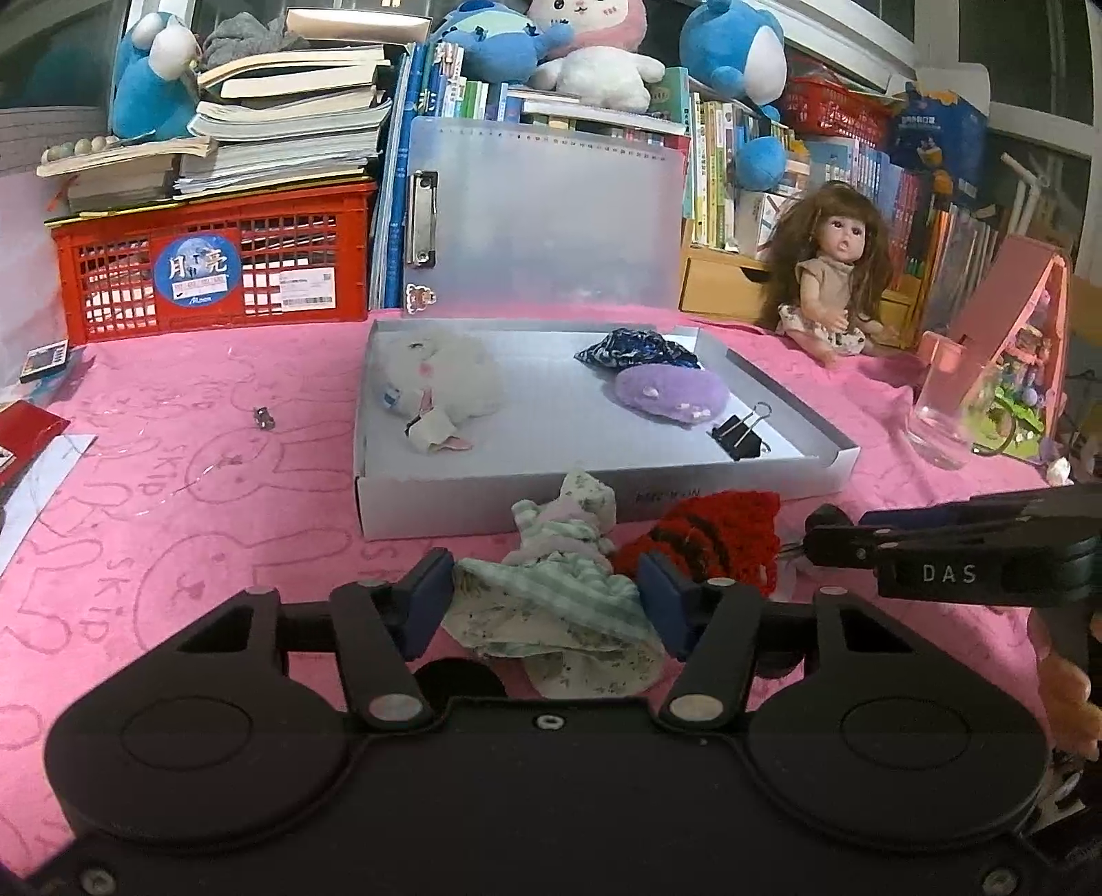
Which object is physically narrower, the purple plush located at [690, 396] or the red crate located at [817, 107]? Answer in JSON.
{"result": "purple plush"}
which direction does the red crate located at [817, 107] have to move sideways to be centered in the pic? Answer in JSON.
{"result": "left"}
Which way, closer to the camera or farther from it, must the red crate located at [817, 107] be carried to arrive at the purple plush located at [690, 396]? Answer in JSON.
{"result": "closer"}
